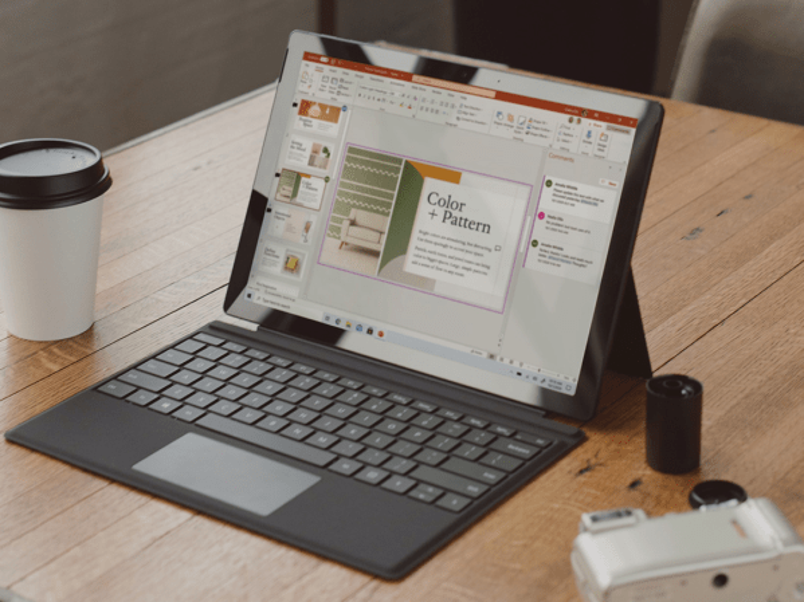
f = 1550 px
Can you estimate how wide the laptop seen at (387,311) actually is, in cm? ~24.6 cm
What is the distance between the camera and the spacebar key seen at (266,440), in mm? ~896 mm
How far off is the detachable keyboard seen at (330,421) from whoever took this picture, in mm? ~908 mm
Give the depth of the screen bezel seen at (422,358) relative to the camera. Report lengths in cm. ~94.7 cm
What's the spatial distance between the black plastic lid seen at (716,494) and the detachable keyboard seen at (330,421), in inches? ~8.9 in
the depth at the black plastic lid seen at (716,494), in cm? ~84.2 cm
